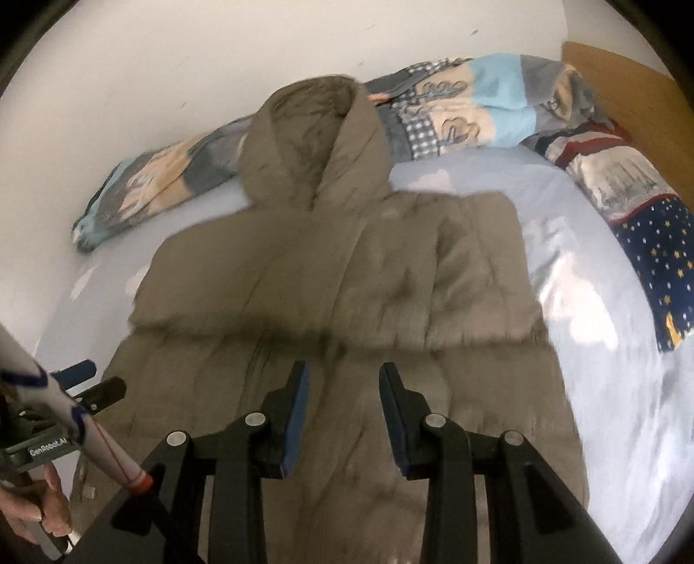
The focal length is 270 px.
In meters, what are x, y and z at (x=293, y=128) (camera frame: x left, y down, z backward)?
(0.090, -0.315, -0.408)

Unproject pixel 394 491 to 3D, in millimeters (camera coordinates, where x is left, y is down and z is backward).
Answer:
(-33, 121, -136)

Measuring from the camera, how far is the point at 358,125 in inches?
13.71

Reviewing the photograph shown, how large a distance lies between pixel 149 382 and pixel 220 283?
0.450 feet

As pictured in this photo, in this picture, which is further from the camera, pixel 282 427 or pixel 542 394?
pixel 542 394

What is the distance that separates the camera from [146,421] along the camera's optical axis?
0.622ft

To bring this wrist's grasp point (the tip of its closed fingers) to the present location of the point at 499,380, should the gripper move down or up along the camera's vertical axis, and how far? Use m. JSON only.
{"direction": "down", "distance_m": 0.023}

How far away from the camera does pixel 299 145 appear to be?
1.388 feet

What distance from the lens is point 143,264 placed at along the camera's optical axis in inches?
18.26

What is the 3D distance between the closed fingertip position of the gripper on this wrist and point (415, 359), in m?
0.083

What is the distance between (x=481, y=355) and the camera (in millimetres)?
184

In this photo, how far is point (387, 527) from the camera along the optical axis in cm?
12.2

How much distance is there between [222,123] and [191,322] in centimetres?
100.9

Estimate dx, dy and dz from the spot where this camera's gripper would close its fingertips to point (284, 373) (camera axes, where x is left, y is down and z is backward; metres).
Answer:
(0.048, 0.022, -0.077)

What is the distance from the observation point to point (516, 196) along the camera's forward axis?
0.363m

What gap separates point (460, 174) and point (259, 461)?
52.4cm

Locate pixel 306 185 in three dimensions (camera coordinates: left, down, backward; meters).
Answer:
(0.062, -0.195, -0.418)

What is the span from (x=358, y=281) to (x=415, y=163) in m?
0.380

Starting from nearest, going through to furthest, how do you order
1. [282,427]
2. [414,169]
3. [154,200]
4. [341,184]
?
[282,427]
[341,184]
[414,169]
[154,200]

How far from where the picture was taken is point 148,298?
0.282 meters

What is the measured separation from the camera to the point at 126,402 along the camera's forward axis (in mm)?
208

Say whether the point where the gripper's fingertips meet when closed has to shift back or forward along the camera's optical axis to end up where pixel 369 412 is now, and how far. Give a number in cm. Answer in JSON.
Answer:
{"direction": "forward", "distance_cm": 4.3}

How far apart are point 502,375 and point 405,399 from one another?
0.437 ft

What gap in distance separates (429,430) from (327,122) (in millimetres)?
516

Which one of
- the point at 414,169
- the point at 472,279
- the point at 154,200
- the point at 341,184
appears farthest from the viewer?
the point at 154,200

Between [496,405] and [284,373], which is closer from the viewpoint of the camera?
[496,405]

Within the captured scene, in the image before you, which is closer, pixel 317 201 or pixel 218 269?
pixel 218 269
